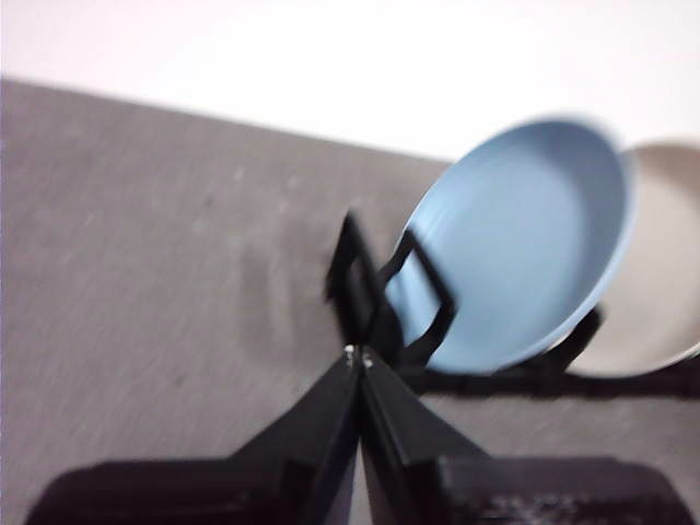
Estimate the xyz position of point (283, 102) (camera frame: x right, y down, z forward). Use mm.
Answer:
(-111, -240, 741)

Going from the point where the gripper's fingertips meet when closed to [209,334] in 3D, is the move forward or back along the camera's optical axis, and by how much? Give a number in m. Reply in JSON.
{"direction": "forward", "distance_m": 0.217}

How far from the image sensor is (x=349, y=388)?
4.19 inches

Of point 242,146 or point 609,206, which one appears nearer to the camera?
point 609,206

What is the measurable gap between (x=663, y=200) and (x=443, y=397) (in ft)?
0.809

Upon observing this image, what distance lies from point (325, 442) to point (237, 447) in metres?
0.219

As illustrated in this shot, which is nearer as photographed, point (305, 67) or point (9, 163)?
point (9, 163)

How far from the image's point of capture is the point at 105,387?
11.43 inches

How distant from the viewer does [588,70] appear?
2.597 ft

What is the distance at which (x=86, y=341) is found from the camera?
0.315 metres

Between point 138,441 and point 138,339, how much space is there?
80mm

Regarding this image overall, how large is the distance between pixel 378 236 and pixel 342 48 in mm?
328

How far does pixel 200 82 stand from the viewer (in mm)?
706

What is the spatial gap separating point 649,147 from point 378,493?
0.427 metres

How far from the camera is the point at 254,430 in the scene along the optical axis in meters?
0.293

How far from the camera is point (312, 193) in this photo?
595 millimetres

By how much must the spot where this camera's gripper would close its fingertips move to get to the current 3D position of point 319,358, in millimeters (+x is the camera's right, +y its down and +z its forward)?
(-28, 42, 226)

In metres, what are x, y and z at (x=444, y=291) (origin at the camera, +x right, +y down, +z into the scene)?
(0.058, 0.019, 0.334)

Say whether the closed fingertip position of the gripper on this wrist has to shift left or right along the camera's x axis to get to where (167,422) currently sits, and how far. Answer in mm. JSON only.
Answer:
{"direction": "left", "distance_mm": 108}

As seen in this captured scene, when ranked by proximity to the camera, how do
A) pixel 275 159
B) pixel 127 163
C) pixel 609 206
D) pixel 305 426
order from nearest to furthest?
1. pixel 305 426
2. pixel 609 206
3. pixel 127 163
4. pixel 275 159

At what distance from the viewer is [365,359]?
0.122 m

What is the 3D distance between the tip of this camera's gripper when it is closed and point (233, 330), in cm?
24.4

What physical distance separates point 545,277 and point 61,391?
30.9 centimetres

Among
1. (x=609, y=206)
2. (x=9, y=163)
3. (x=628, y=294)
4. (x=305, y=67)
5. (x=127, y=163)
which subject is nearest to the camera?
(x=609, y=206)

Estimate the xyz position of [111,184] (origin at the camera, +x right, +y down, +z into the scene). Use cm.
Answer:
(-24.2, -7.7, 48.9)

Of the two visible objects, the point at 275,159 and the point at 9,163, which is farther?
the point at 275,159

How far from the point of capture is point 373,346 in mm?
318
